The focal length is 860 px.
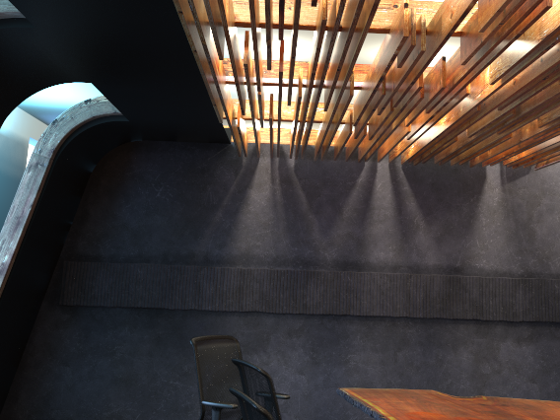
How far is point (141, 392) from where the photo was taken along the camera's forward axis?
376 inches

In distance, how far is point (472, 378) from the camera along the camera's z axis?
959 centimetres

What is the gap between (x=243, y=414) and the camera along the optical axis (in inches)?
169

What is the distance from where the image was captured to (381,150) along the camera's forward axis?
9268mm

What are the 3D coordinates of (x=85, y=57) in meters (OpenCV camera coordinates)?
(-1.27, -0.98, 5.58)

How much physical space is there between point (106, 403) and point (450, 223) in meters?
4.07

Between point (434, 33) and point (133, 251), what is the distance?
5793 mm

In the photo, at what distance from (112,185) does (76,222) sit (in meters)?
0.54

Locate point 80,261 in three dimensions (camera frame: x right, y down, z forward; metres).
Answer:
(-2.13, 0.53, 9.64)

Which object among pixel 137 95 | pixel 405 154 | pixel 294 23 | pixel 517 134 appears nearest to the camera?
pixel 294 23

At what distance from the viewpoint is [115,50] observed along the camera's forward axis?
5.35m

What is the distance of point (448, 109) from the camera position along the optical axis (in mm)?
6281

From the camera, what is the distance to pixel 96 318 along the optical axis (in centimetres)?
960

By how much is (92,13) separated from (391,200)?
5.71 metres

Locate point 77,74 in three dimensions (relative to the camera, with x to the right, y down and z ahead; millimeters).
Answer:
(-1440, -953, 6124)

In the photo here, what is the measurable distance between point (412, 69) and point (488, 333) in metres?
5.25

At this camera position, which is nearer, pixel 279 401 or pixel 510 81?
pixel 510 81

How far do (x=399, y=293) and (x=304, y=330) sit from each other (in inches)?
43.0

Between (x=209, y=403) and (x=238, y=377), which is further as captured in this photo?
(x=238, y=377)

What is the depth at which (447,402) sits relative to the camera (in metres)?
6.94

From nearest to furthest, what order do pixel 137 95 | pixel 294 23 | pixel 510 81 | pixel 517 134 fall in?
pixel 294 23
pixel 510 81
pixel 137 95
pixel 517 134

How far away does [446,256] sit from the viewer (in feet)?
31.7

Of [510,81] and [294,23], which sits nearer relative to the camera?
[294,23]
